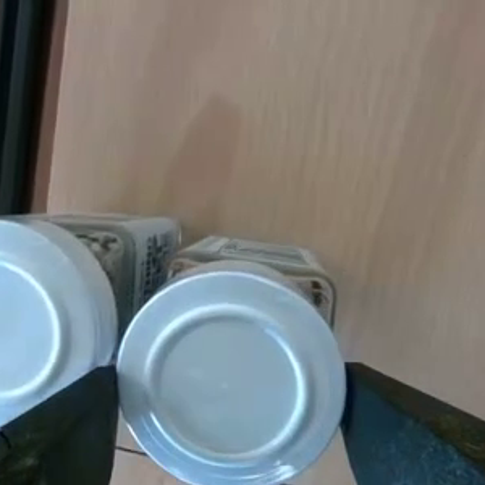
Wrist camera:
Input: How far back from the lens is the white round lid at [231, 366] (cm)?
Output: about 10.4 cm
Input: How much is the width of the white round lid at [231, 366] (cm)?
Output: about 4.5 cm
